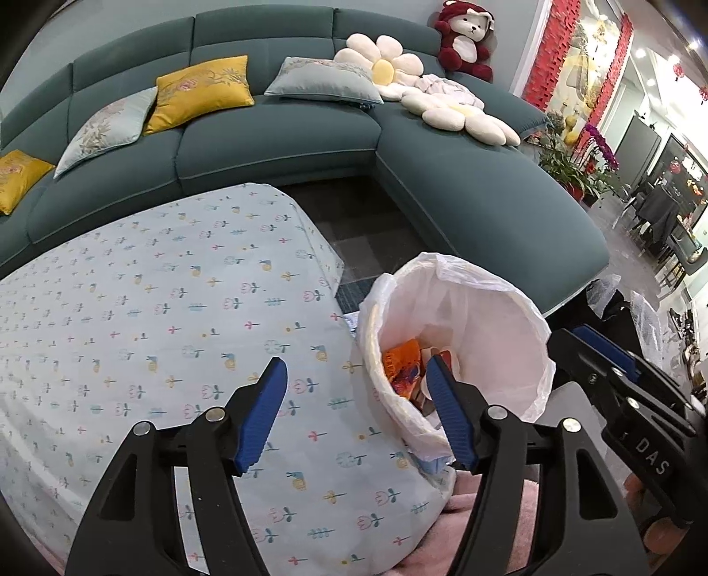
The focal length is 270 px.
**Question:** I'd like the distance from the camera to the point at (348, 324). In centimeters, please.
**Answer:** 31.5 cm

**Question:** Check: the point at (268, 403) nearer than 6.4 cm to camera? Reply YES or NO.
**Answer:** NO

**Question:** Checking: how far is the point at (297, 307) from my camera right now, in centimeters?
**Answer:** 30.7 cm

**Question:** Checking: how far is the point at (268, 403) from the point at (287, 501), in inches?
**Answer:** 6.9 in

